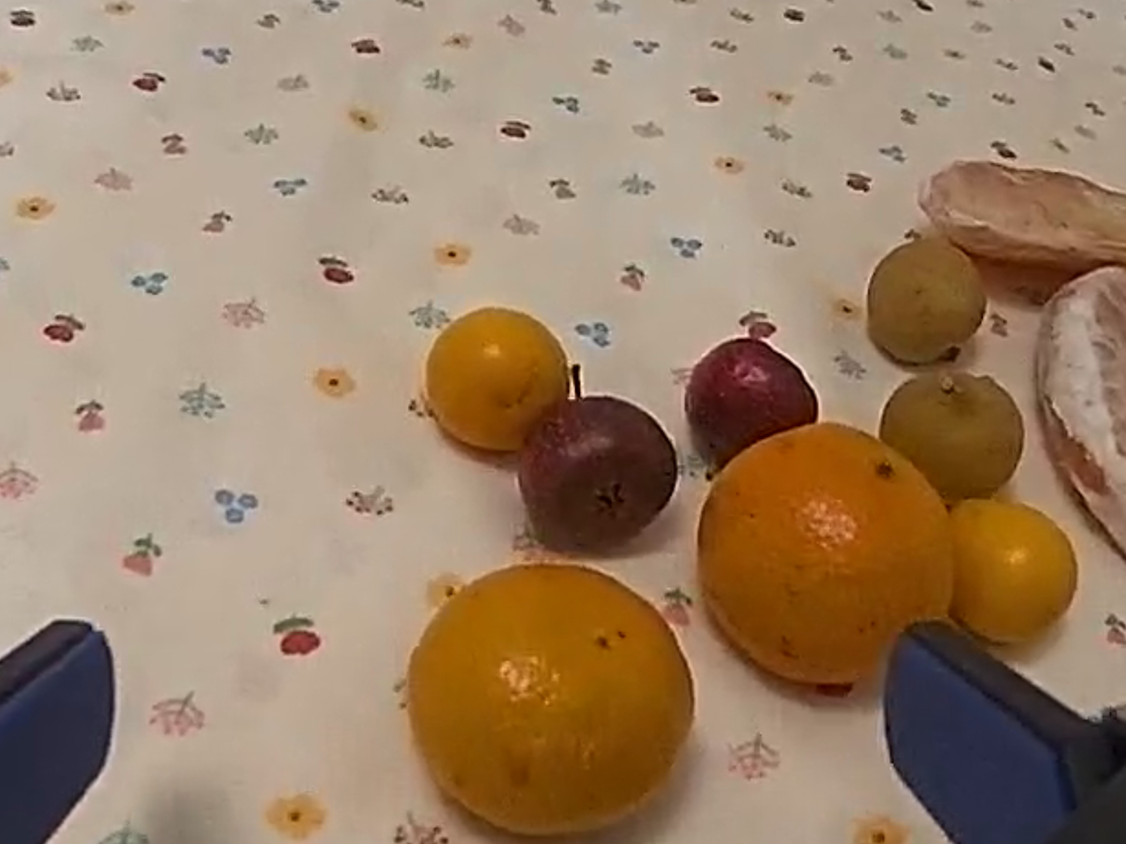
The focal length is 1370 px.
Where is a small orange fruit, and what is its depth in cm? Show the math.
Pixel: (822, 544)
Endpoints: (726, 635), (916, 469)
Size in pixels = sqrt((916 - 726)^2 + (635 - 469)^2) = 252 px
Actual size: about 4.0 cm
Distance from the camera = focal length * actual size / size in pixels = 1370 * 4.0 / 252 = 21.7 cm
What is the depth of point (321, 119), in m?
0.313
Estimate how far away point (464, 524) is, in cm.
23.1
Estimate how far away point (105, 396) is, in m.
0.236
